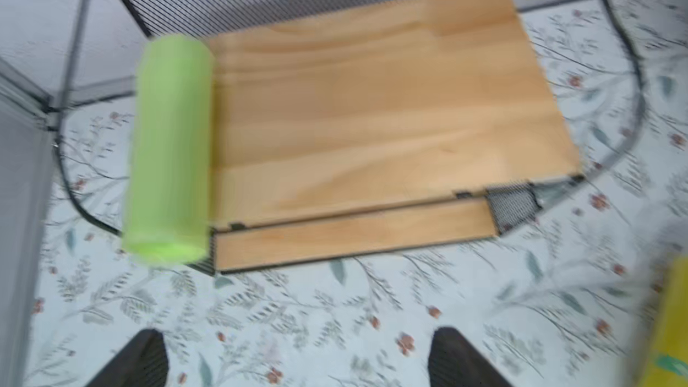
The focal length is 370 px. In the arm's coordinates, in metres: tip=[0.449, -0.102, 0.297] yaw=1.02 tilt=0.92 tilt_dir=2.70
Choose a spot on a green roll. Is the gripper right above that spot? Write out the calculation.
Green roll: at (167, 148)
Going straight down, the gripper lands at: (348, 331)
Offset right in the picture ≈ -0.089 m
Offset up in the picture ≈ 0.090 m
Picture right, in the arm's axes = (cos(yaw), sin(yaw)) = (cos(1.02), sin(1.02)) = (0.523, 0.852)
Picture up, in the arm's axes = (-sin(yaw), cos(yaw)) = (-0.852, 0.523)
Move = offset right × picture right + offset up × picture up = -0.089 × (0.523, 0.852) + 0.090 × (-0.852, 0.523) = (-0.123, -0.029) m
New position = tip + move = (0.449, -0.102) + (-0.123, -0.029) = (0.326, -0.131) m
Length of the move = √((-0.123)² + (-0.029)²) = 0.126 m
Lined up (within 0.02 m)? 0.126 ≥ 0.02, so no
